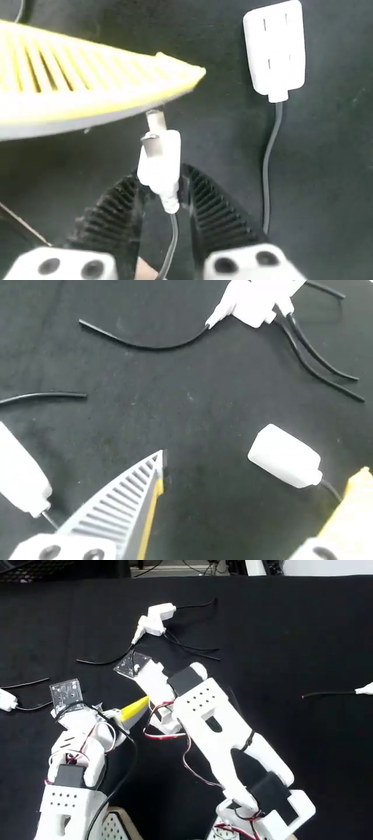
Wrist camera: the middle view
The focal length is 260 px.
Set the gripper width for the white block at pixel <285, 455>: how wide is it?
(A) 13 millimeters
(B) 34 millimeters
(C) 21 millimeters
B
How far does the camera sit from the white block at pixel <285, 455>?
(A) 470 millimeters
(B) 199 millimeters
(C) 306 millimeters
B
